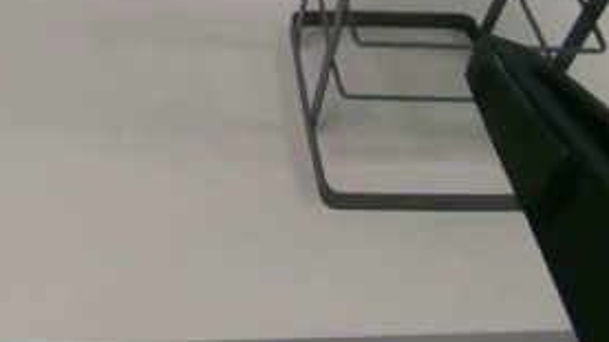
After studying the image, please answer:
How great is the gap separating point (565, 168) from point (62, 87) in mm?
322

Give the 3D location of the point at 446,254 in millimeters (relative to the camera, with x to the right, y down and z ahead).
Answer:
(61, 37, 345)

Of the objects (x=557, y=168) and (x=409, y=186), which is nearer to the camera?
(x=557, y=168)

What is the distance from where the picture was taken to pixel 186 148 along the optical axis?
1.194 feet

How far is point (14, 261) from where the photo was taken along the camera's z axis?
0.994ft

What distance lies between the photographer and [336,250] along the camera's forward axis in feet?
1.10

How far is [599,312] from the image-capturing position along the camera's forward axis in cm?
10.5

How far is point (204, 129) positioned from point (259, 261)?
8.6 centimetres

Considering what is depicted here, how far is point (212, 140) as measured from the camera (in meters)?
0.37

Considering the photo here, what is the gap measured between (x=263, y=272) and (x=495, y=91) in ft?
0.68

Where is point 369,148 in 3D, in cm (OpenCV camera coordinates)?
(3.1, -1.2, 38.3)

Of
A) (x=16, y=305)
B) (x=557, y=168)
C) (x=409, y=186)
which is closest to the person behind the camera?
(x=557, y=168)

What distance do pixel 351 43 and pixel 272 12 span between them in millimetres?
55

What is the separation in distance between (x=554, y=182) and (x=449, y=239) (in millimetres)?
242

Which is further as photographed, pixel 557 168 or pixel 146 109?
pixel 146 109

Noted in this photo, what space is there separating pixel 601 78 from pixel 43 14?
33.2 cm

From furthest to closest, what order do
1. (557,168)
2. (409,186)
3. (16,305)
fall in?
(409,186)
(16,305)
(557,168)

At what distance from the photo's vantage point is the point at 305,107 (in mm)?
396

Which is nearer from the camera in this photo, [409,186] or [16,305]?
[16,305]

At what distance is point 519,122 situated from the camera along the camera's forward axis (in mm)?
120

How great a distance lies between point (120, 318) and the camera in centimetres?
29.4

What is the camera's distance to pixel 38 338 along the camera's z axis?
11.07 inches

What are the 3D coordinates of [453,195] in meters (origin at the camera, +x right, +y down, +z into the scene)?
(0.068, 0.011, 0.368)
